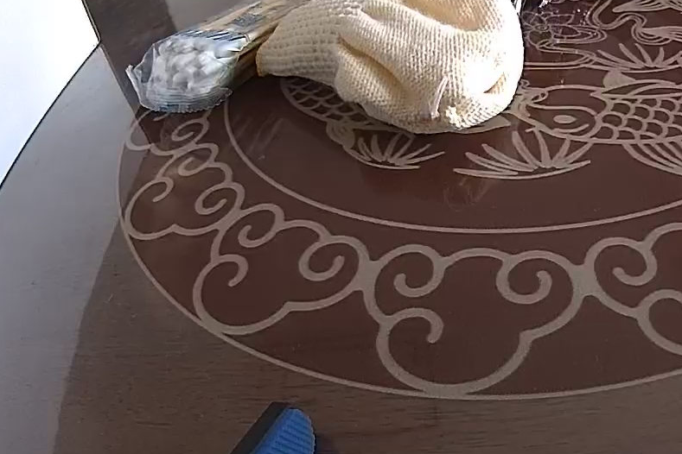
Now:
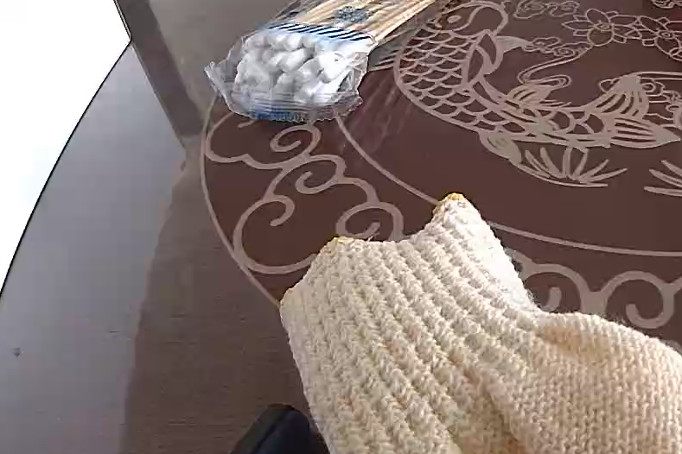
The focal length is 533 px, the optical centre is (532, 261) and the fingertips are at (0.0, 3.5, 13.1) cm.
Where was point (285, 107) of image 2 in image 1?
[176, 100]
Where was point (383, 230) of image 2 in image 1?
[226, 205]
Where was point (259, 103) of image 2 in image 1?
[160, 98]
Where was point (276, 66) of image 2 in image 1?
[172, 66]
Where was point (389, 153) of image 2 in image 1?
[251, 141]
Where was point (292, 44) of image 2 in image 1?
[187, 47]
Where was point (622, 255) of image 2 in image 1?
[409, 229]
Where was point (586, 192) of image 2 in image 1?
[397, 173]
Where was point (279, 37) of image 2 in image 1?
[180, 41]
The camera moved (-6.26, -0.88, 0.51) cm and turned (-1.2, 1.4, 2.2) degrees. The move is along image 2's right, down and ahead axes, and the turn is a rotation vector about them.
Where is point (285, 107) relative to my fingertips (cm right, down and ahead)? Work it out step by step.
Same point in image 1: (176, 100)
Lens distortion: too large to triangulate
Depth by eye ≈ 15.6 cm
Right of the camera ≈ -8.1 cm
Down from the camera ≈ -5.1 cm
From the fingertips = (right, down, depth) - fingertips = (-8.1, -5.1, 15.6) - (0.0, 3.5, 13.1) = (-8.1, -8.6, 2.5) cm
Between the fingers? no
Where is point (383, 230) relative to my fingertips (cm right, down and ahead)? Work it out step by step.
Same point in image 1: (226, 205)
Lens distortion: too large to triangulate
Depth by eye ≈ 14.6 cm
Right of the camera = (x - centre x) · depth / focal length = (383 - 532) · 14.6 / 533 = -4.1 cm
Down from the camera = (y - centre y) · depth / focal length = (230 - 261) · 14.6 / 533 = -0.8 cm
From the fingertips = (right, down, depth) - fingertips = (-4.1, -0.8, 14.6) - (0.0, 3.5, 13.1) = (-4.1, -4.3, 1.5) cm
Between the fingers? no
